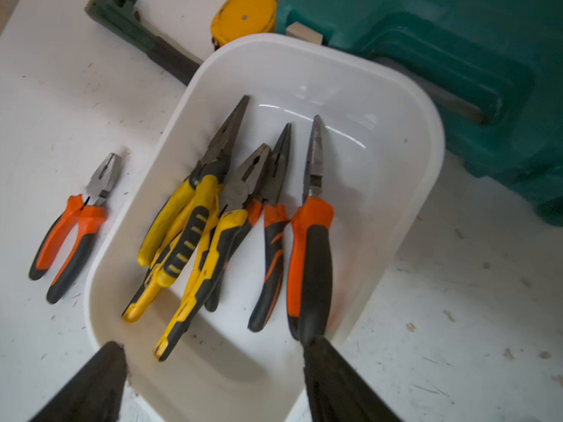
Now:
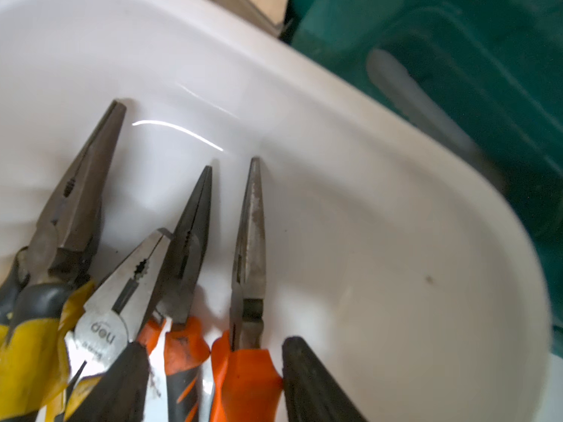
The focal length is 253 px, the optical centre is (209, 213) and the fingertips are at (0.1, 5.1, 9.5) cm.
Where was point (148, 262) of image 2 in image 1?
[260, 157]
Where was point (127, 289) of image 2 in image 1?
[249, 170]
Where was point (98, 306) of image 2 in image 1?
[234, 177]
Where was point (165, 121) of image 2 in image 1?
[268, 104]
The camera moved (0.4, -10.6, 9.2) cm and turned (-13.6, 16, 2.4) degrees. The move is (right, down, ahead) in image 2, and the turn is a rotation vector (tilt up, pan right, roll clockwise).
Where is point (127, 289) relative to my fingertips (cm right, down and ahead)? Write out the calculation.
Match in image 1: (249, 170)
Lens distortion: small
Corrected for the turn = (249, 170) rotated by (13.6, -16, -2.4) degrees = (175, 104)
Disparity in y = 104 − 289 = -185 px
Pixels from centre = 104 − 213 = -109 px
Depth = (focal length × move down − pixels from centre × move ahead) / disparity = (253 × (-10.6) − (-109) × 9.2) / (-185) = (-2681.8 − (-1002.8)) / (-185) = -1679 / (-185) = 9.1 cm
Right of the camera = (x − centre x) × depth / focal length = (127 − 209) × 9.1 / 253 = -2.9 cm
Down from the camera = (y − centre y) × depth / focal length = (289 − 213) × 9.1 / 253 = 2.7 cm
From the fingertips = (right, down, depth) − fingertips = (-2.9, 2.7, 9.1) − (0.1, 5.1, 9.5) = (-3.0, -2.4, -0.4) cm
Between the fingers? no
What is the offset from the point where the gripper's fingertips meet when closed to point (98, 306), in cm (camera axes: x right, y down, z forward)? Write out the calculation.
Match in image 1: (234, 177)
Lens distortion: small
Corrected for the turn = (234, 177) rotated by (13.6, -16, -2.4) degrees = (159, 111)
Disparity in y = 111 − 306 = -195 px
Pixels from centre = 111 − 213 = -102 px
Depth = (focal length × move down − pixels from centre × move ahead) / disparity = (253 × (-10.6) − (-102) × 9.2) / (-195) = (-2681.8 − (-938.4)) / (-195) = -1743.4 / (-195) = 8.9 cm
Right of the camera ≈ -3.9 cm
Down from the camera ≈ 3.1 cm
From the fingertips = (right, down, depth) − fingertips = (-3.9, 3.1, 8.9) − (0.1, 5.1, 9.5) = (-4.0, -2.0, -0.6) cm
Between the fingers? no
